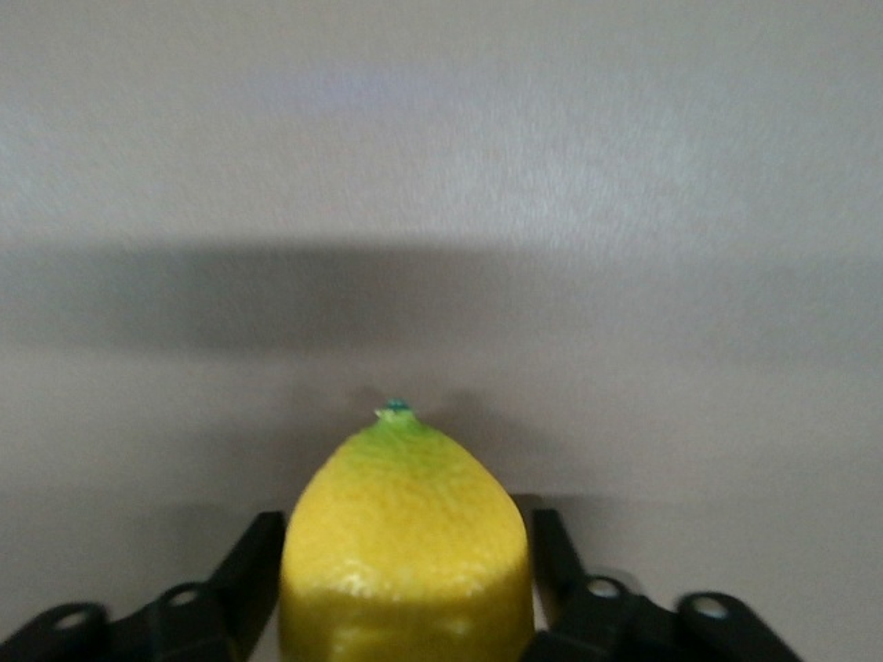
Straight-line distance, gripper fingertips to the lemon seen at x=406, y=568? Tell me briefly.
Answer:
The straight-line distance between the gripper tips and the lemon seen at x=406, y=568 is 0.063m.
